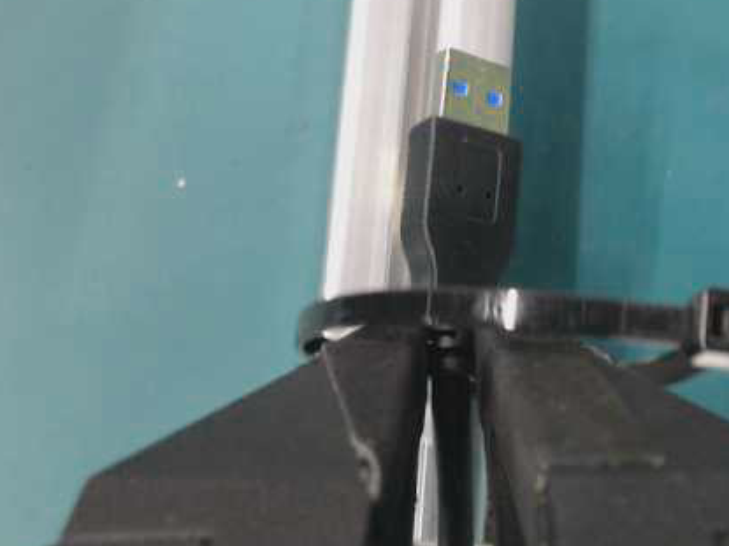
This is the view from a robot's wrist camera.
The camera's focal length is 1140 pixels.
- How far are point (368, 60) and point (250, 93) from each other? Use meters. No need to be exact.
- 0.03 m
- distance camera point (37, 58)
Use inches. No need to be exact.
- 9 in
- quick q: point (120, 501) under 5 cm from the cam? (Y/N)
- N
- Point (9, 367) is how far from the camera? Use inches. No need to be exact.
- 8 in
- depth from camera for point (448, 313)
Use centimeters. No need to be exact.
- 15 cm
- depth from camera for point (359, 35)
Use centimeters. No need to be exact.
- 21 cm
